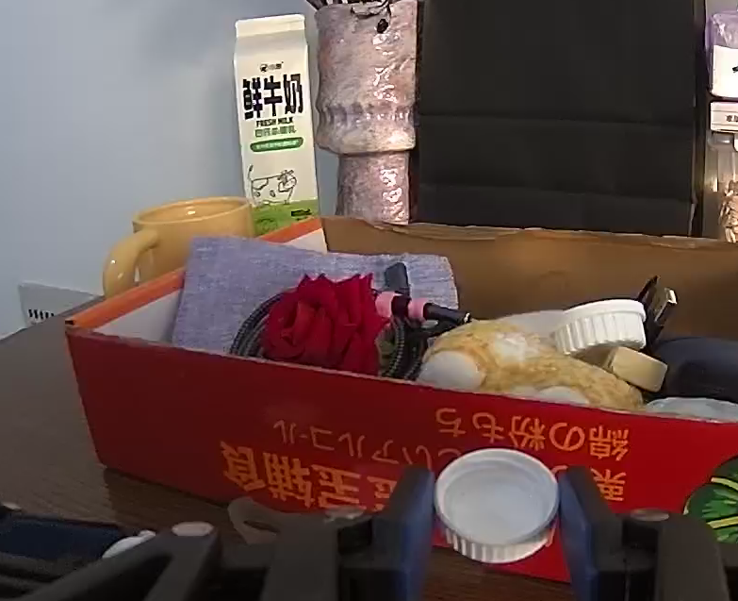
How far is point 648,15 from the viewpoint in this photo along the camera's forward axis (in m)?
0.50

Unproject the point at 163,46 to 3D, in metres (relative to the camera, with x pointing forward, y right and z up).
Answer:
(0.932, -0.305, 0.358)

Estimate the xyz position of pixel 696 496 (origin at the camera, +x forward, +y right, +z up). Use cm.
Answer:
(18.0, 9.2, -5.7)

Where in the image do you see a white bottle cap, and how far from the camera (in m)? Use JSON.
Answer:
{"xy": [496, 504], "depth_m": 0.134}

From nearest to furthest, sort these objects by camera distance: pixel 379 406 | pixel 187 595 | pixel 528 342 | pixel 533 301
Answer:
pixel 187 595 → pixel 379 406 → pixel 528 342 → pixel 533 301

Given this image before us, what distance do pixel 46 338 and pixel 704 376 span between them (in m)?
0.46

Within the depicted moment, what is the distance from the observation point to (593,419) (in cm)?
18.7

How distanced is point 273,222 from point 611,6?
37.0 cm

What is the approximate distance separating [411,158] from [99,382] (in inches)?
17.99

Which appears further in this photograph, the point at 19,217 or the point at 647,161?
the point at 19,217

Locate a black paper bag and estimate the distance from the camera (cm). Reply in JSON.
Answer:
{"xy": [562, 63], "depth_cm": 55.4}

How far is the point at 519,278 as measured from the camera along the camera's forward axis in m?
0.42

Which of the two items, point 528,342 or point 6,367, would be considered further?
point 6,367

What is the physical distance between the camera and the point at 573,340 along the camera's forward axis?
27.1 cm

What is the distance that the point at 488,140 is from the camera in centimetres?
60.7

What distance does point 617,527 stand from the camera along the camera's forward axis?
0.10m

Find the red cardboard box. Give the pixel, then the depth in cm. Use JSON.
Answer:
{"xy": [307, 441], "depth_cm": 23.9}

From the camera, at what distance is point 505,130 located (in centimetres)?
59.7

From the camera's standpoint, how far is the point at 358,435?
22.8 cm

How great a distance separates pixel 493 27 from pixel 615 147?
0.15 meters
